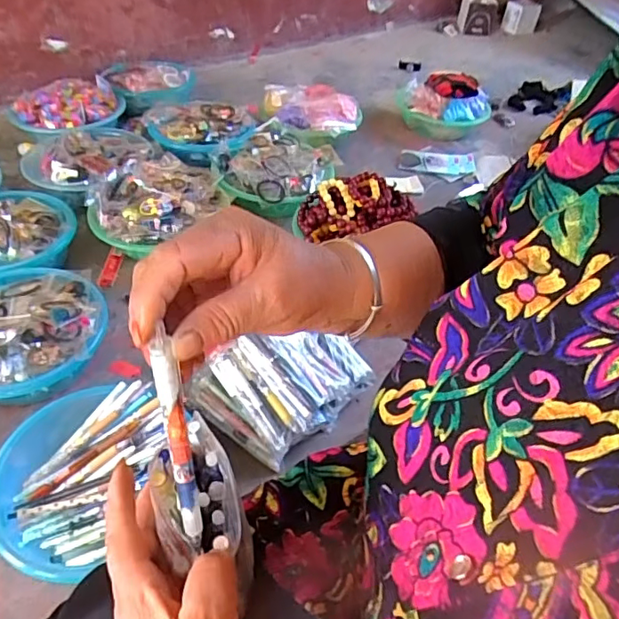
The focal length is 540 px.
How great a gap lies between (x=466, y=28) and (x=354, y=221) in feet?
5.20

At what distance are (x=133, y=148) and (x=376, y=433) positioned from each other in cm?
94.6

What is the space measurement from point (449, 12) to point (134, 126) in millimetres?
1532

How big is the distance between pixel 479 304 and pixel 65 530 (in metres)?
0.52

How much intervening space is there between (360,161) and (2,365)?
2.793 feet

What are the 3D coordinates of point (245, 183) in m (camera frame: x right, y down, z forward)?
(-0.123, -0.243, 1.045)

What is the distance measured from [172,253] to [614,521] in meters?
0.20

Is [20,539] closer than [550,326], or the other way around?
[550,326]

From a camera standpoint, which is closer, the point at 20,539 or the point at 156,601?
the point at 156,601

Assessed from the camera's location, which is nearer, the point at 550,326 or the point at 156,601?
the point at 550,326

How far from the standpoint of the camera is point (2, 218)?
0.88 metres

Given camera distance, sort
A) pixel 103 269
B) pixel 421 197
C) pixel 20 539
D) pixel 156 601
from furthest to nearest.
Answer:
1. pixel 421 197
2. pixel 103 269
3. pixel 20 539
4. pixel 156 601

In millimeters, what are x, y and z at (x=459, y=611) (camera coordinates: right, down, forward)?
(62, 125, 224)

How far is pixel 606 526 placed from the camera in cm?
17.7

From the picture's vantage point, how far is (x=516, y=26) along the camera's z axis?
215.8 cm

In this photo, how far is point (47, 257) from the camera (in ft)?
2.76

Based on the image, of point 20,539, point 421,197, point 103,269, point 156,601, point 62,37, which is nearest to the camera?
point 156,601

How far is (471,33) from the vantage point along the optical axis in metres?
2.06

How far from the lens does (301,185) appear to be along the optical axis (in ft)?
3.41

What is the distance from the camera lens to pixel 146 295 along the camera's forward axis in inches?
9.36

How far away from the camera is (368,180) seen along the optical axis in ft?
3.07

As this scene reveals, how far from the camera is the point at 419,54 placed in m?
1.81

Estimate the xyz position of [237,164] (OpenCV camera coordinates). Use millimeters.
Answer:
(-142, -288, 1071)
